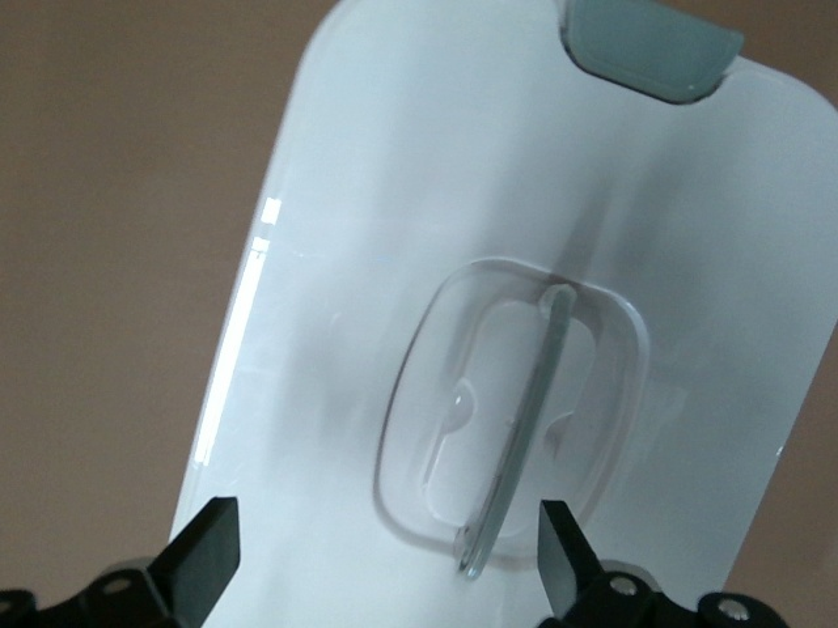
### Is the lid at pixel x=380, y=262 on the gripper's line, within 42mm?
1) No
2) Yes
1

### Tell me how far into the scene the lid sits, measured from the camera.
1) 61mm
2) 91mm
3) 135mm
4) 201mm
4

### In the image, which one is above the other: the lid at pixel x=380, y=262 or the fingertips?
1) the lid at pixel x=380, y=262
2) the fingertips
1

